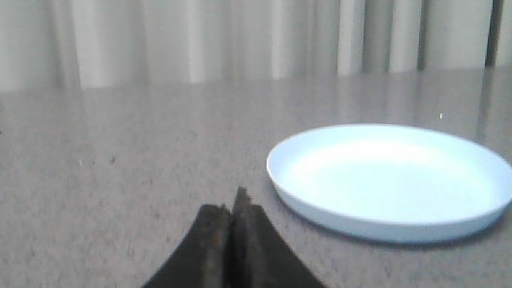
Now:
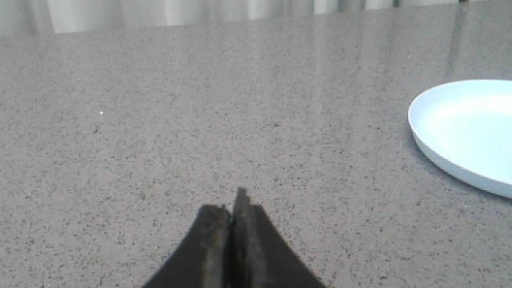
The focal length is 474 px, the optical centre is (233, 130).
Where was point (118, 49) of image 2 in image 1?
[142, 100]
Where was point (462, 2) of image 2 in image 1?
[488, 67]
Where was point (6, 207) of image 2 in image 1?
[10, 222]
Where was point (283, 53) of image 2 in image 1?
[307, 103]
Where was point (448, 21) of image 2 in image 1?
[476, 81]
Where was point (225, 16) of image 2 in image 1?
[249, 75]
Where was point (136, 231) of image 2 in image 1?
[147, 246]
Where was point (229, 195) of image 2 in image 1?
hidden
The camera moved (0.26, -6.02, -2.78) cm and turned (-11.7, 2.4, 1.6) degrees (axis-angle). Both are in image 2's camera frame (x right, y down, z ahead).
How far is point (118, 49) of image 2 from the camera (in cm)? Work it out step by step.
Match in image 1: (142, 100)
Lens distortion: small
Without the rotation = (142, 100) rotated by (11.7, -2.4, -1.6) degrees = (115, 2)
Disparity in y = 2 - 49 = -47 px
Pixels from centre = 2 - 130 = -128 px
Depth = (focal length * move down - pixels from centre * move ahead) / disparity = (474 * (-6.02) - (-128) * (-2.78)) / (-47) = (-2853.48 - 355.84) / (-47) = -3209.32 / (-47) = 68.3 cm
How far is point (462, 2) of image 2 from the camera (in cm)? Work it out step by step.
Match in image 1: (488, 67)
Lens distortion: small
Without the rotation = (488, 67) rotated by (11.7, -2.4, -1.6) degrees = (472, -40)
Disparity in y = -40 - 2 = -42 px
Pixels from centre = -40 - 130 = -170 px
Depth = (focal length * move down - pixels from centre * move ahead) / disparity = (474 * (-6.02) - (-170) * (-2.78)) / (-42) = (-2853.48 - 472.6) / (-42) = -3326.08 / (-42) = 79.2 cm
